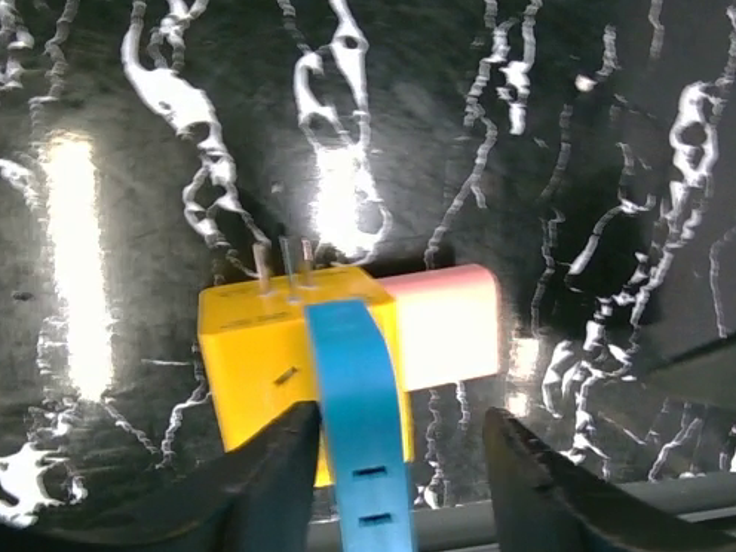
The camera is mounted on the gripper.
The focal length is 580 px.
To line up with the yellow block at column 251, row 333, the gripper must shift left.
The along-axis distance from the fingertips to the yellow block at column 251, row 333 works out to 3.5 centimeters.
